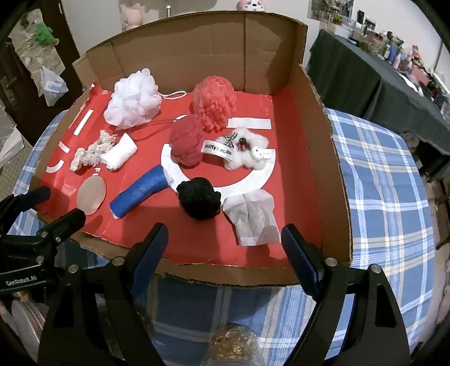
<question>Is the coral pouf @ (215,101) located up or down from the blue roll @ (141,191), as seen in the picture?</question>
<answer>up</answer>
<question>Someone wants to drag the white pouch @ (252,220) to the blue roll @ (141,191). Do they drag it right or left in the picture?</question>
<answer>left</answer>
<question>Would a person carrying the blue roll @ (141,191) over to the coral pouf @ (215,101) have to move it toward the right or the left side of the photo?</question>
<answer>right</answer>
